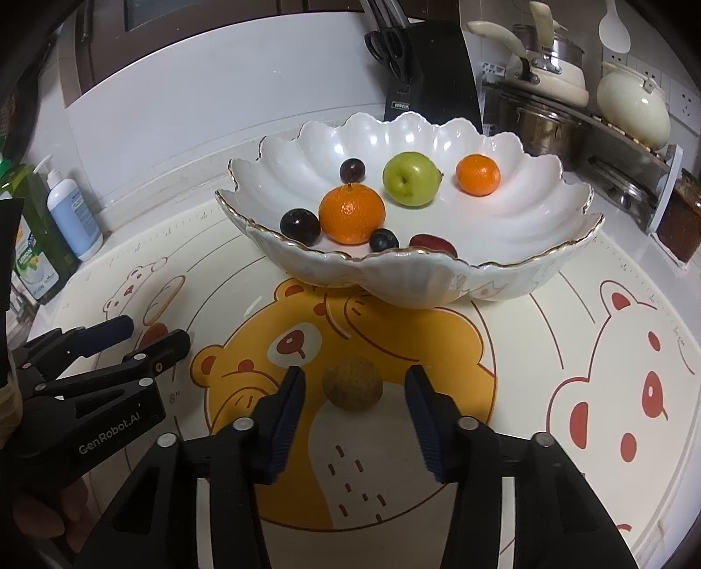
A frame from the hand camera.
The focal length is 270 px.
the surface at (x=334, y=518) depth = 0.089 metres.
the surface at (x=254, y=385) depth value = 0.135 metres.
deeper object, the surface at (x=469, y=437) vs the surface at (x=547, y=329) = The surface at (x=547, y=329).
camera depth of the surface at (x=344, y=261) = 0.101 metres.
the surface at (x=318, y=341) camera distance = 0.152 metres.
